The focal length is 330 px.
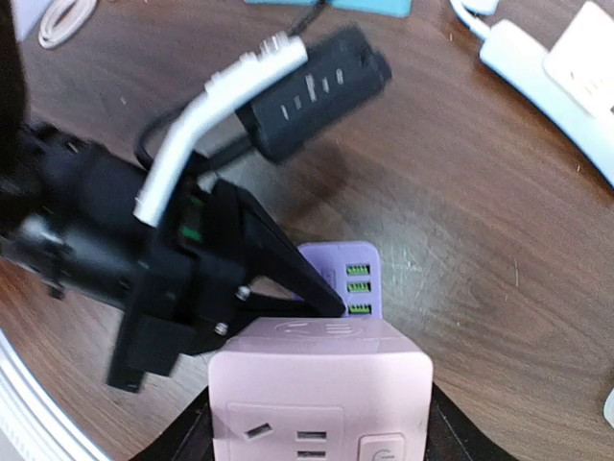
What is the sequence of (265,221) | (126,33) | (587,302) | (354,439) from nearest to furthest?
(354,439) < (265,221) < (587,302) < (126,33)

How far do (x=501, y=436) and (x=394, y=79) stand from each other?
10.83 inches

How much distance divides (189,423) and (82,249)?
64mm

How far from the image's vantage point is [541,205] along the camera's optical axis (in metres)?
0.19

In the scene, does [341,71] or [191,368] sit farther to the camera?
[191,368]

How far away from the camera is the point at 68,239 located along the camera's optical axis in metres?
0.09

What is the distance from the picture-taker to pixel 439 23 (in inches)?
8.96

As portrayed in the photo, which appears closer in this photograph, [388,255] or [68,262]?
[68,262]

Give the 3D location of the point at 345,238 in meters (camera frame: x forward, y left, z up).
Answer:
(0.208, -0.022, -0.007)

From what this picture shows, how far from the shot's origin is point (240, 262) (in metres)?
0.09

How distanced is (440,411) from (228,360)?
5.7cm

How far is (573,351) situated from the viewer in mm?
174

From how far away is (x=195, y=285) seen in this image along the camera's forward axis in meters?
0.08

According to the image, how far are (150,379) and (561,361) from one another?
1.006 feet

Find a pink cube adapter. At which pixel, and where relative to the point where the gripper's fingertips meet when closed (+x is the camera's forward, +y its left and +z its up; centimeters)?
(321, 384), offset (-1.7, -0.1, 1.6)

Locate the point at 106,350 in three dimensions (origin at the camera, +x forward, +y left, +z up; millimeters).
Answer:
(217, 168, -99)

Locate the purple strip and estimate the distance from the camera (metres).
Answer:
[360, 264], 0.175 metres

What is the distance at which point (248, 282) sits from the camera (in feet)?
0.39

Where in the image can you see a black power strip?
(317, 91)

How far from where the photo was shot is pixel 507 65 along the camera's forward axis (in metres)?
0.19
